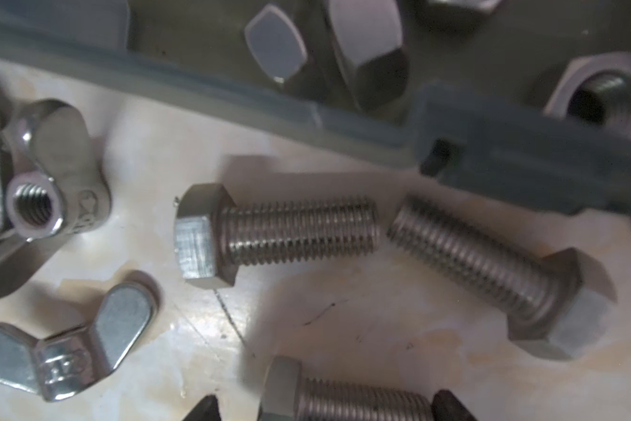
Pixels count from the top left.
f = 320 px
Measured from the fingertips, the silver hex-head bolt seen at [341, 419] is 0.006 m away.
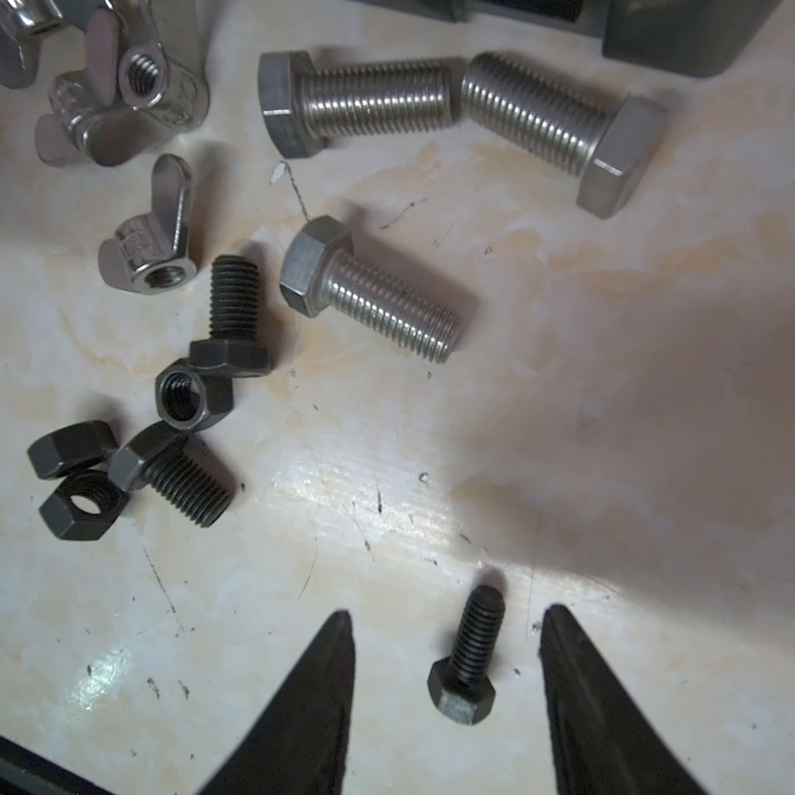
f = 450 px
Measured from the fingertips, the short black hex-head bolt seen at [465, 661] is 0.045 m away.
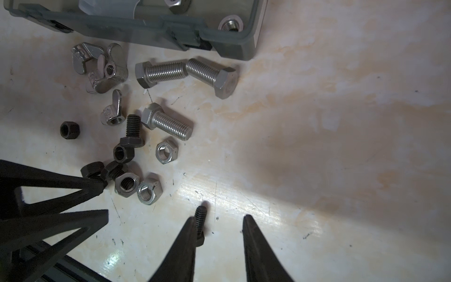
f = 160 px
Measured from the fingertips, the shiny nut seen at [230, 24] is 0.156 m away.
